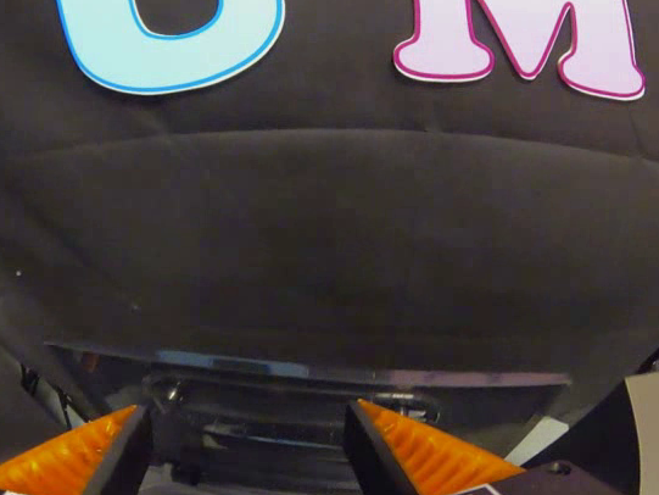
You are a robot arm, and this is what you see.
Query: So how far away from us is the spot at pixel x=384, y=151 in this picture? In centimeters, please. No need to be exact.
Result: Around 46 cm.
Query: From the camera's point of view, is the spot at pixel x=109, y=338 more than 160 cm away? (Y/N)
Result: N
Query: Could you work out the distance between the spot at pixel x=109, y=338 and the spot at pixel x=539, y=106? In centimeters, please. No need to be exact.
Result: Just about 88 cm.
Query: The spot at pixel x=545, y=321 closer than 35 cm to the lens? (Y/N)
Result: N
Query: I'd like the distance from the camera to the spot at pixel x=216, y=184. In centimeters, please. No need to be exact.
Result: Around 49 cm.
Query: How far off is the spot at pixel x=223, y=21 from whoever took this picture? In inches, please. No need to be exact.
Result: About 14 in from the camera.
